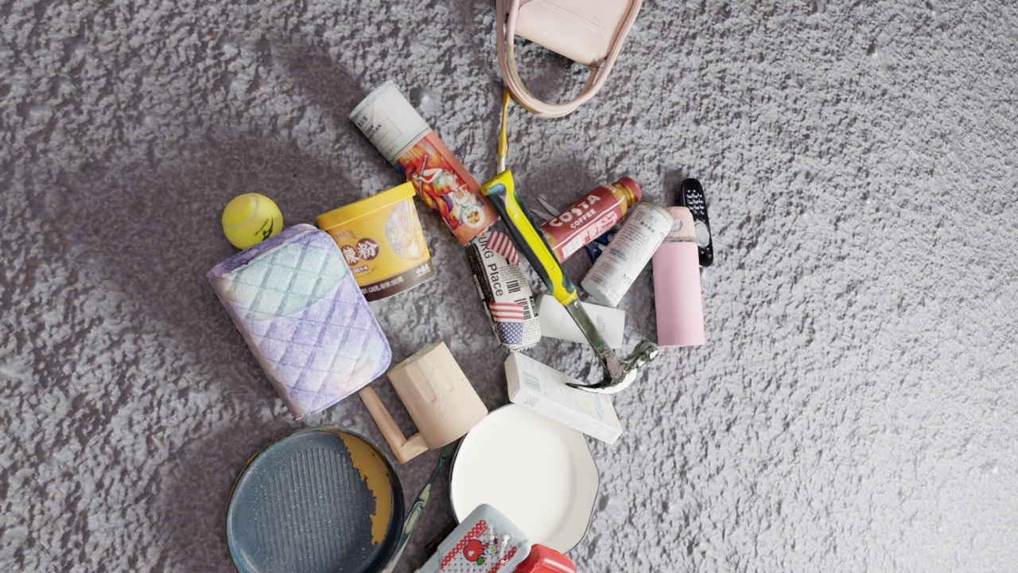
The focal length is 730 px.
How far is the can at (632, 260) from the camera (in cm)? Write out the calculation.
Edge pixels: (661, 206), (595, 298)
Real size parallel to the image plane ≈ 15.5 cm
Size in pixels = √((661 - 595)² + (298 - 206)²) = 113 px
Depth = focal length · real size / size in pixels = 730 · 15.5 / 113 = 100.1 cm
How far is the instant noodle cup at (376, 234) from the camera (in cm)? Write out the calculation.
Edge pixels: (317, 227), (415, 190)
Real size parallel to the image plane ≈ 12.3 cm
Size in pixels = √((415 - 317)² + (227 - 190)²) = 105 px
Depth = focal length · real size / size in pixels = 730 · 12.3 / 105 = 85.5 cm
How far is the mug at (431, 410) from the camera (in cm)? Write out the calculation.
Edge pixels: (380, 430), (467, 377)
Real size parallel to the image plane ≈ 12.2 cm
Size in pixels = √((467 - 380)² + (430 - 377)²) = 102 px
Depth = focal length · real size / size in pixels = 730 · 12.2 / 102 = 87.3 cm
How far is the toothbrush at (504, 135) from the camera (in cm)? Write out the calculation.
Edge pixels: (507, 88), (498, 174)
Real size parallel to the image plane ≈ 11.7 cm
Size in pixels = √((507 - 498)² + (174 - 88)²) = 86 px
Depth = focal length · real size / size in pixels = 730 · 11.7 / 86 = 99.3 cm
